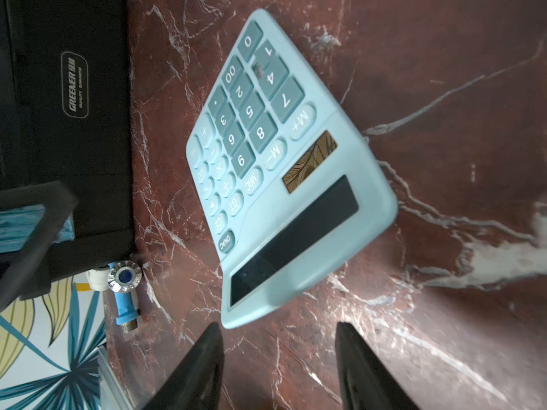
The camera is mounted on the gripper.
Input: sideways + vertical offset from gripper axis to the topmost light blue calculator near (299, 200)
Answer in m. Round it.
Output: right 0.01, up 0.04
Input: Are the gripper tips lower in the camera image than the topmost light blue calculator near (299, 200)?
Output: yep
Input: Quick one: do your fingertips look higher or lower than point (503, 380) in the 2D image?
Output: higher
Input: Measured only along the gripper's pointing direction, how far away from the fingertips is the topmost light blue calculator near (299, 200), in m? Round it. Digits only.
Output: 0.04
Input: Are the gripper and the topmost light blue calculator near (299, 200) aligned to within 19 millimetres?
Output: nope
